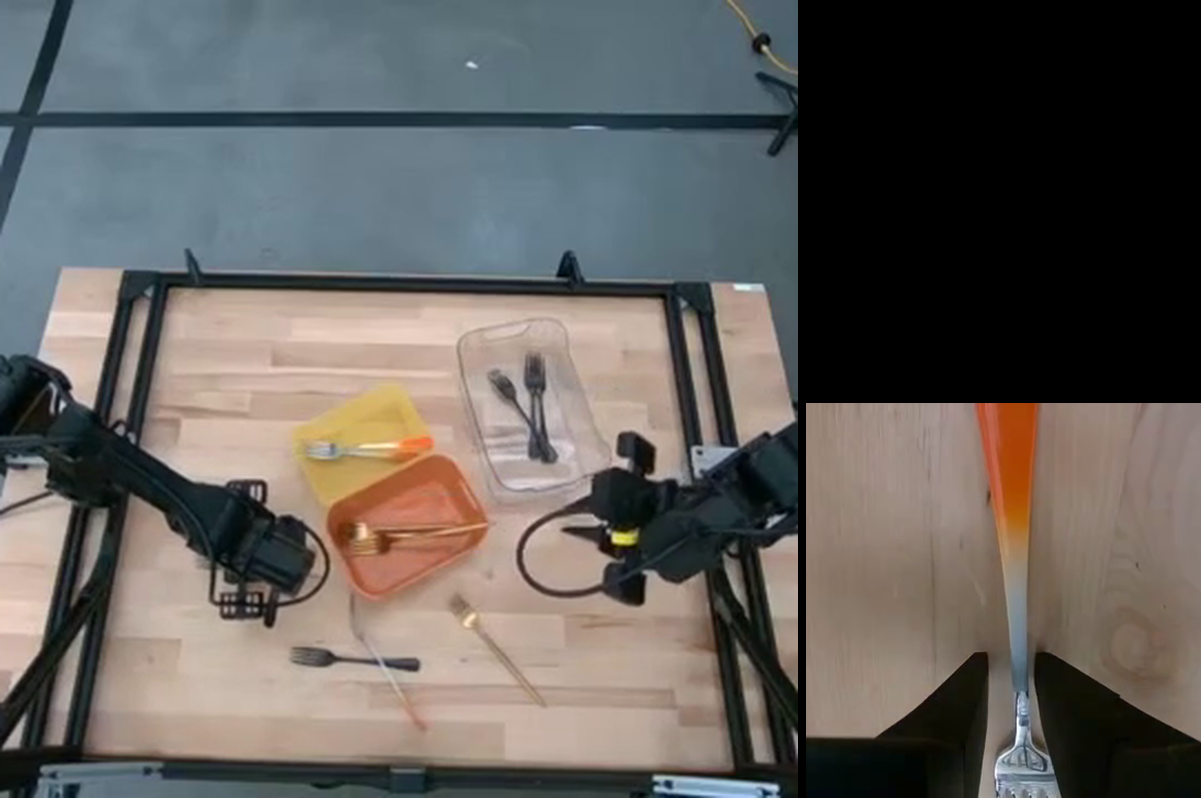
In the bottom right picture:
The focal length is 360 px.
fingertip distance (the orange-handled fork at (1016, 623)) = 0.016 m
